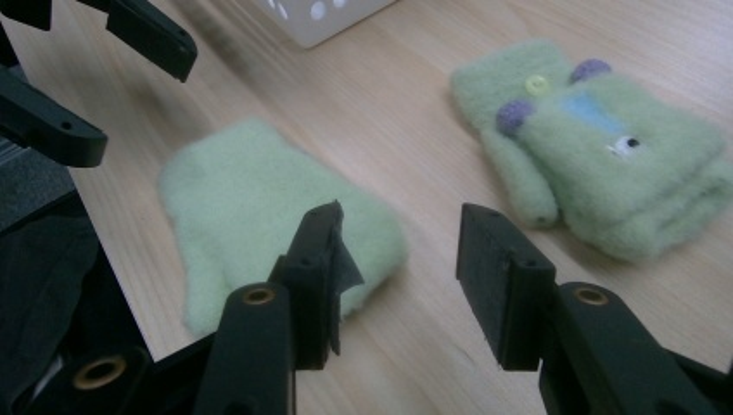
1. For the log: distance between the surface at (360, 197) and the surface at (26, 185)?
about 1225 millimetres
2. What is the depth value of the surface at (360, 197)?
about 157 millimetres
3. how far the surface at (630, 142) from the surface at (246, 178)
about 161 millimetres
4. Give me the depth of the surface at (246, 178).
about 165 millimetres
5. Need depth of the surface at (481, 180) from the camera.
about 172 millimetres
6. Camera distance of the surface at (427, 151)?
about 182 millimetres
7. Give me the range from the camera to the surface at (26, 185).
about 990 millimetres
8. How much distance separates the camera from the surface at (714, 87)?
about 183 millimetres
